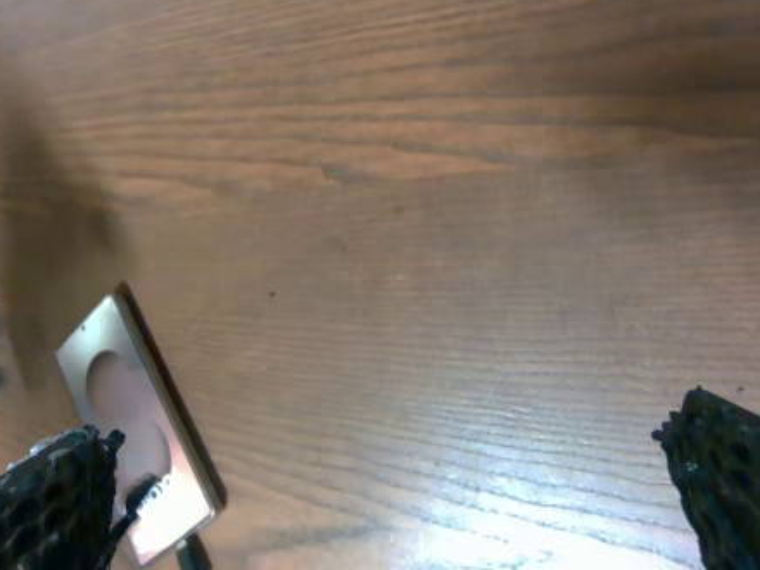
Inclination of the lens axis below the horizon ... 65°
